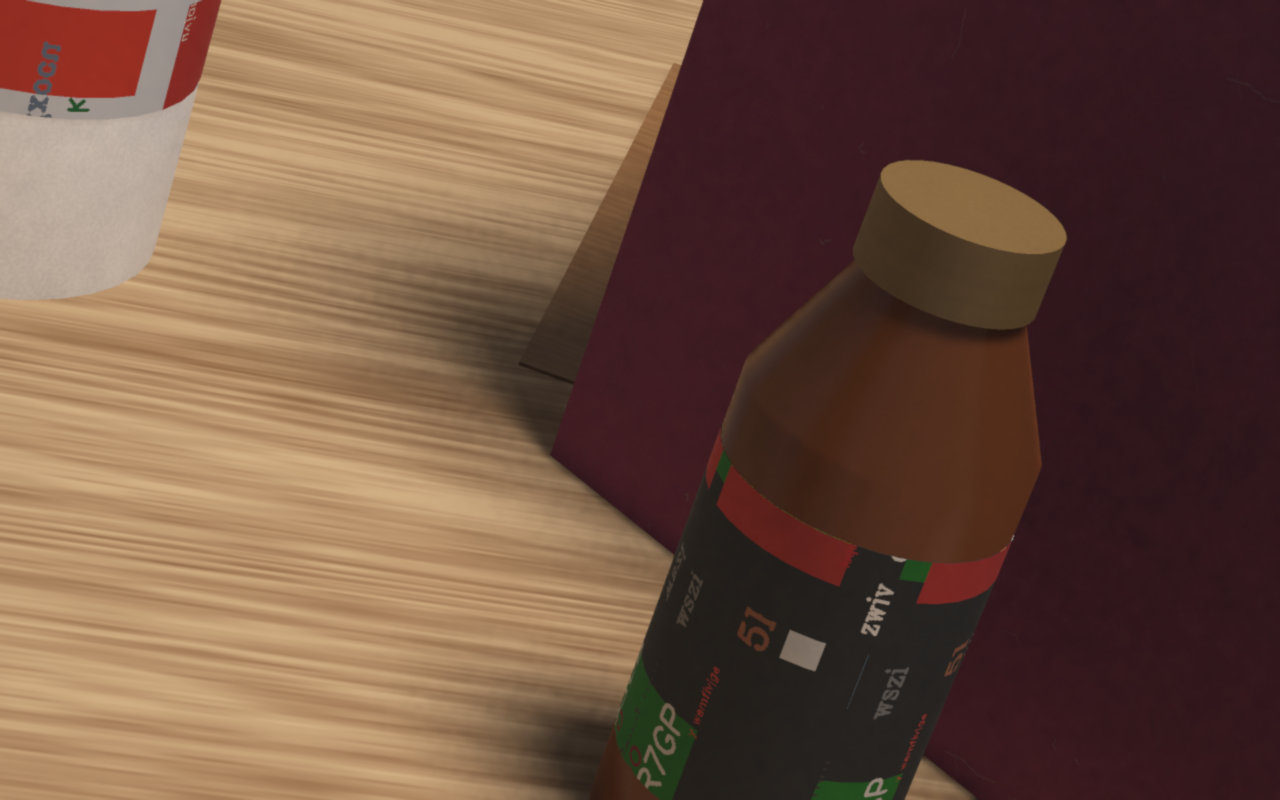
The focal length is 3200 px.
How much distance separates the camera from the bottle at (850, 513) (centimetres)?
48.4 cm
How much distance separates the camera from the spot at (1126, 7) (centimetres)?
53.2 cm
How much distance separates the camera from the spot at (155, 566) (centimetres)?
55.8 cm
How much distance separates the camera from the spot at (896, 139) (centimetres)?
56.9 cm
How much distance separates the camera from the spot at (730, 108) (centimetres)?
59.5 cm
How much distance separates the camera from the spot at (615, 518) (centimetres)?
62.6 cm
